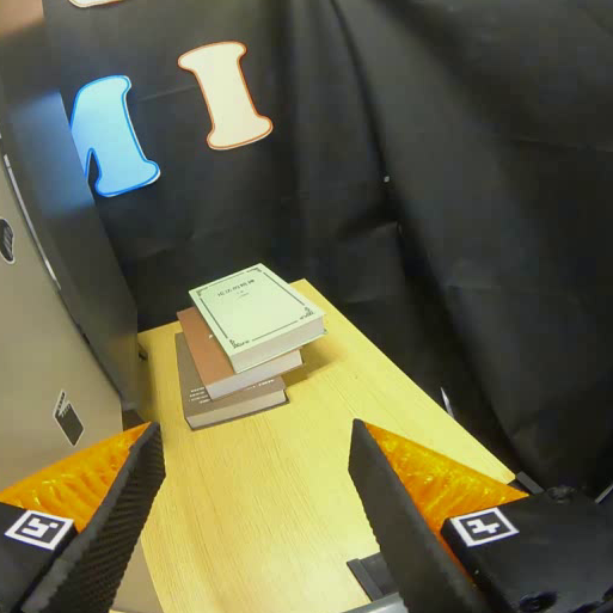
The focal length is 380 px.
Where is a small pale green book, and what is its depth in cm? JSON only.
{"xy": [265, 318], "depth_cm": 49.3}
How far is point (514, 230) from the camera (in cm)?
52.8
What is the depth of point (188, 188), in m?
0.68
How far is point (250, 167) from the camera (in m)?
0.71
